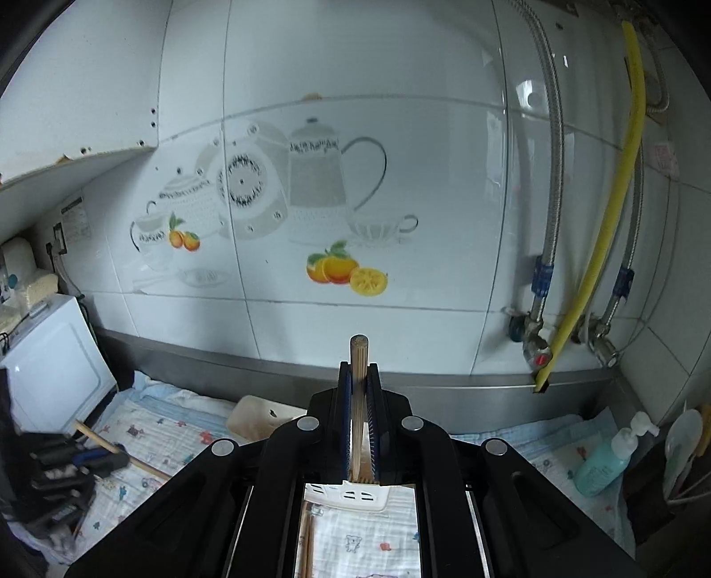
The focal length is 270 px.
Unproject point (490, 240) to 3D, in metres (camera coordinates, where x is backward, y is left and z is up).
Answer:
(-0.282, -0.157, 0.071)

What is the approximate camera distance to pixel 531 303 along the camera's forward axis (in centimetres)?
30.6

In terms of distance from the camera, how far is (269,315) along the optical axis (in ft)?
1.233

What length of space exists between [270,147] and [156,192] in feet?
0.672

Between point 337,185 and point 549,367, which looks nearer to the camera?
point 337,185

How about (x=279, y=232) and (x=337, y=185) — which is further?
(x=279, y=232)

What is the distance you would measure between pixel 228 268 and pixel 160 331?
25.2 centimetres

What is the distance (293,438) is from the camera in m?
0.070

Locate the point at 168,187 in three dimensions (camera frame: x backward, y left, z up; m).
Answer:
(-0.301, 0.269, 0.165)

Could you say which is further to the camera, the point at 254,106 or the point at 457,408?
the point at 457,408

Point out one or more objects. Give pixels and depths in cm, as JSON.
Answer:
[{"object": "holder", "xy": [260, 418], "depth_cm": 31.2}]

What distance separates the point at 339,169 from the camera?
272 mm

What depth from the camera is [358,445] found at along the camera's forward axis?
0.383 ft

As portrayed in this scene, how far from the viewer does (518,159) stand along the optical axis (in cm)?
23.2

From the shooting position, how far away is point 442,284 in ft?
1.043

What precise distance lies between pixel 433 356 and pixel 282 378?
224mm

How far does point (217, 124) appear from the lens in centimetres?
25.5

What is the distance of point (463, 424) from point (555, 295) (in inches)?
9.75
